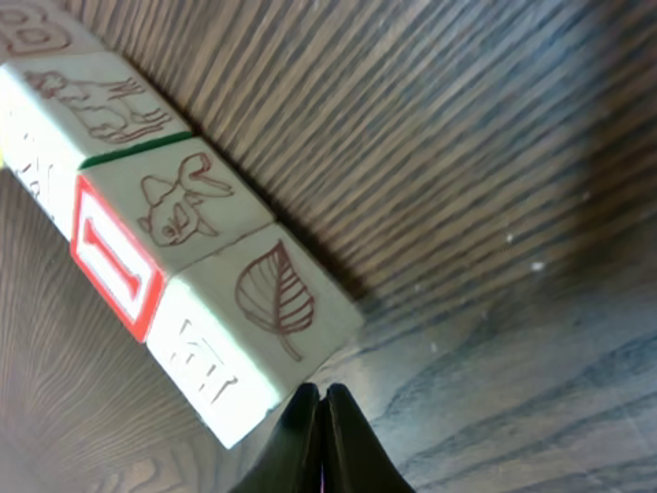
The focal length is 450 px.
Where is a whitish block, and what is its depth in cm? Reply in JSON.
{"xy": [84, 115], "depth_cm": 10.0}
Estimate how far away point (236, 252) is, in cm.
9.9
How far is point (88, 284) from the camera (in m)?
0.194
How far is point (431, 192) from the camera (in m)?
0.087
